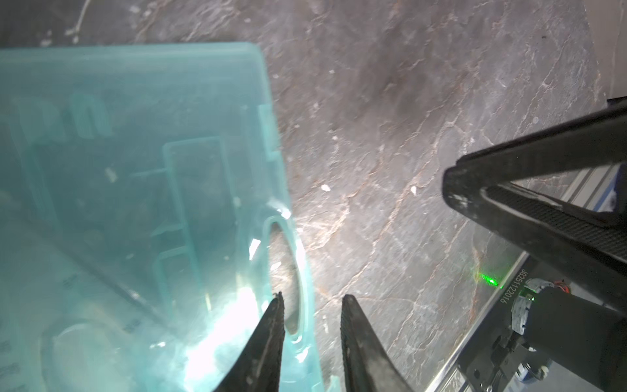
the teal translucent board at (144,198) sideways correction: left: 87 mm
the teal translucent board vertical offset from gripper line, tool frame: up: 33 mm
measured depth of the teal translucent board: 113 mm
